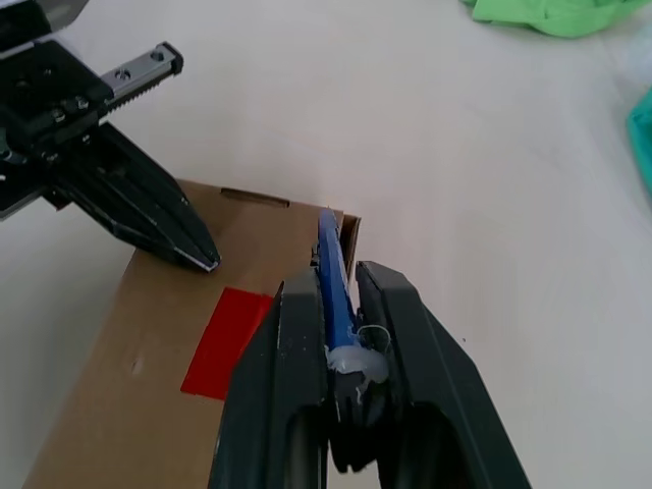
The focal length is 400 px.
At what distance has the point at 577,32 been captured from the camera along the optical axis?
40.7cm

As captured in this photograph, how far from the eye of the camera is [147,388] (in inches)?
5.92

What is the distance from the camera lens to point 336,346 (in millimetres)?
68

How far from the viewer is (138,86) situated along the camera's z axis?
0.173 m

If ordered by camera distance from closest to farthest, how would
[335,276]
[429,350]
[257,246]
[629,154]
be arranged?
[429,350], [335,276], [257,246], [629,154]

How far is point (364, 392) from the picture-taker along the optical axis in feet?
0.202

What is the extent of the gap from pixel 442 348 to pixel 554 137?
1.097 feet

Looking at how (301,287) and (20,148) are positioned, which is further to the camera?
(20,148)

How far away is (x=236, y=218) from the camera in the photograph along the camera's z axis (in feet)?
0.627

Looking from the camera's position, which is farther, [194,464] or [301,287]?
[194,464]

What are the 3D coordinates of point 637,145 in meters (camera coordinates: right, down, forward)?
(0.260, -0.081, 0.326)

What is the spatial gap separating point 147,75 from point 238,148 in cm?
11.3

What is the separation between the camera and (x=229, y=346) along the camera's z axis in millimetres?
160

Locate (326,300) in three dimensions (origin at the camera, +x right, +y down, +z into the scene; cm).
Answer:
(0.1, 1.1, 8.0)

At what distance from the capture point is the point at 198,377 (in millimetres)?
153

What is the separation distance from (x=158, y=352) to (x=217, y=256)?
0.149 ft

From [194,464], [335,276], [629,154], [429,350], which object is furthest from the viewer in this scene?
[629,154]

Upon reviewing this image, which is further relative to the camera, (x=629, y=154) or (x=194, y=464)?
(x=629, y=154)

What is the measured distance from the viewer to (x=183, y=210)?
6.69 inches

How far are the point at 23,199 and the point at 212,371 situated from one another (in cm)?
10.2

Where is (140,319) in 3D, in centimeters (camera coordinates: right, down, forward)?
(-7.4, 3.1, 16.4)

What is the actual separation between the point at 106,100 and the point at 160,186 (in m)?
0.039

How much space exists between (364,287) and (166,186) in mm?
118
